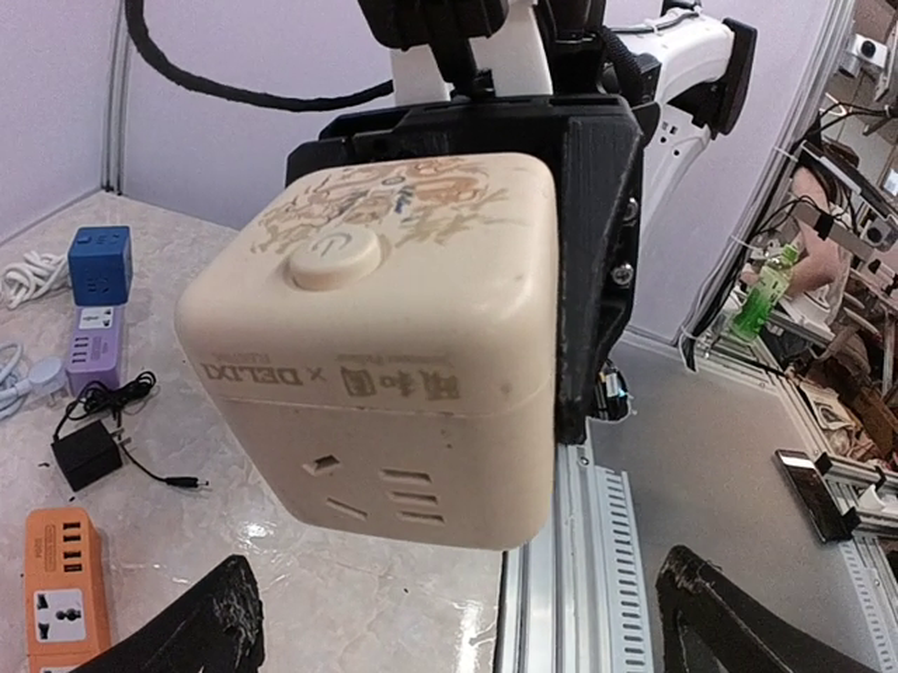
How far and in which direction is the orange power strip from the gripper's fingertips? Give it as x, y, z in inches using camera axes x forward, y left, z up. (4.9, 9.5, -3.4)
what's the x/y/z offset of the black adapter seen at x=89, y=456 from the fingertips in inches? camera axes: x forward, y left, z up (7.7, 10.5, -1.5)
